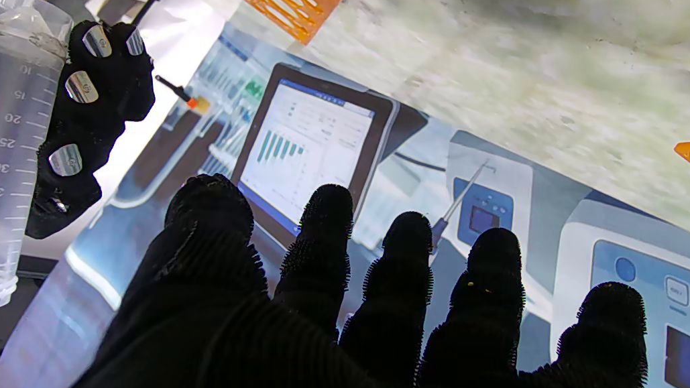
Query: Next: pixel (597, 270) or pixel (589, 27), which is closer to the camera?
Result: Pixel (589, 27).
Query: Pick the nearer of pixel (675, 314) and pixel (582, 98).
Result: Pixel (582, 98).
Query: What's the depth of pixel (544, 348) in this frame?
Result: 48.0 centimetres.
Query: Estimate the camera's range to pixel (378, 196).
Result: 68.9 centimetres.
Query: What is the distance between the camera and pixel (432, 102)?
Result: 46.3 centimetres.
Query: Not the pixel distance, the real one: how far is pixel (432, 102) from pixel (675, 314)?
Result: 39.8 centimetres.
